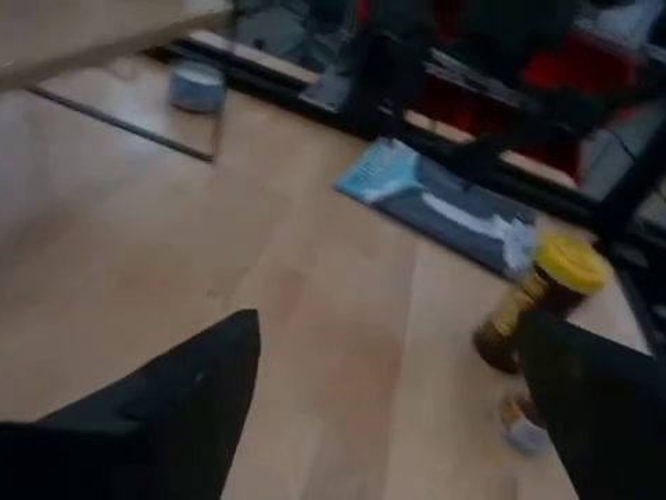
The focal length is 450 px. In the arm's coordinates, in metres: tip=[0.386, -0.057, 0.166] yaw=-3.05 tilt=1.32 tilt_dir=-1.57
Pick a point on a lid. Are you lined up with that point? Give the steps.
Lid: at (570, 261)
Spot straight below the gripper: below the picture
Gap right in the picture ≈ 0.156 m
Gap up in the picture ≈ 0.156 m
Picture right, in the arm's axes = (cos(yaw), sin(yaw)) = (cos(-3.05), sin(-3.05)) = (-0.996, -0.091)
Picture up, in the arm's axes = (-sin(yaw), cos(yaw)) = (0.091, -0.996)
Move = gap right × picture right + gap up × picture up = 0.156 × (-0.996, -0.091) + 0.156 × (0.091, -0.996) = (-0.141, -0.170) m
Target = tip + move = (0.386, -0.057) + (-0.141, -0.170) = (0.245, -0.227) m
Length of the move = √((-0.141)² + (-0.170)²) = 0.221 m
Lined up (within 0.02 m)? 0.221 ≥ 0.02, so no
